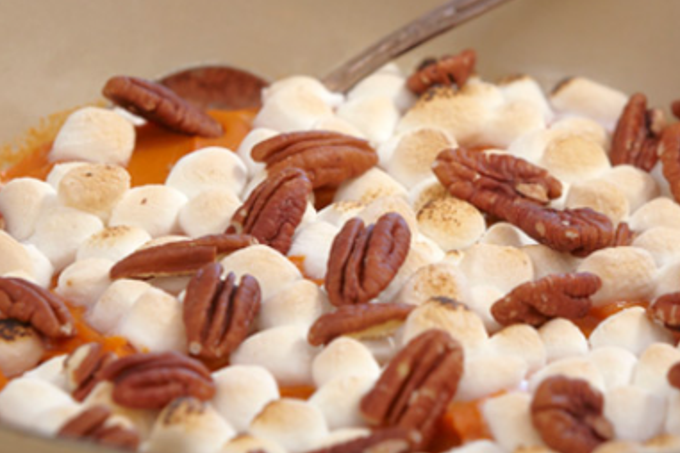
please estimate depth for the mini marshmallow located at 188,432 Answer: About 38.7 centimeters
